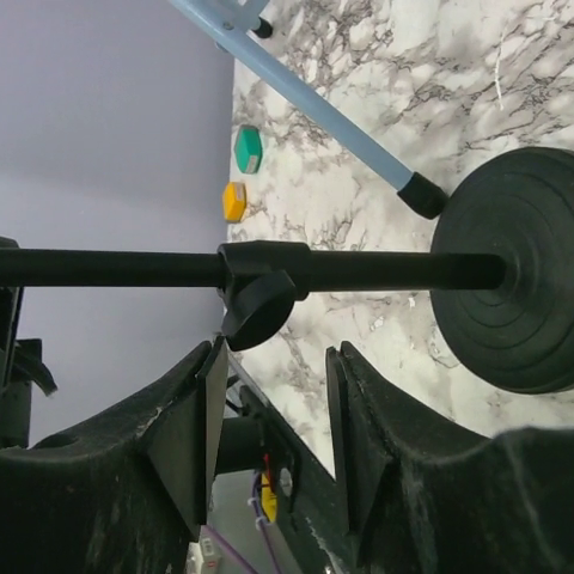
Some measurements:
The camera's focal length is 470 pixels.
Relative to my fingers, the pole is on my right.
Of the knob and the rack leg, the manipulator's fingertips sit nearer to the knob.
